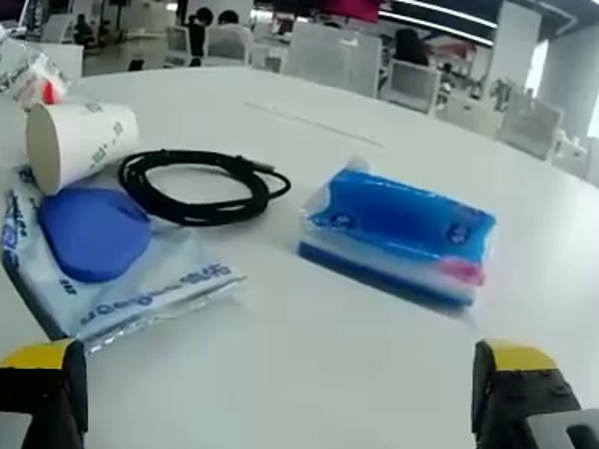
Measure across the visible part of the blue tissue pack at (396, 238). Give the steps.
True size ≈ 7.6 cm
Edges: (380, 286), (415, 187)
Apparent size = √((415 − 380)² + (286 − 187)²) = 105 px
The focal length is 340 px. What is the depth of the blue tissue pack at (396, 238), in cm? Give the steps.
Depth = focal length × true size / apparent size = 340 × 7.6 / 105 = 24.6 cm
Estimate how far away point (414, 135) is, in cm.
69.5
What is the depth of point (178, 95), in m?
0.67
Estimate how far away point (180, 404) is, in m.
0.13
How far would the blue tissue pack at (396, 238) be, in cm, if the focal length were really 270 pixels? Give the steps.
Depth = focal length × true size / apparent size = 270 × 7.6 / 105 = 19.5 cm
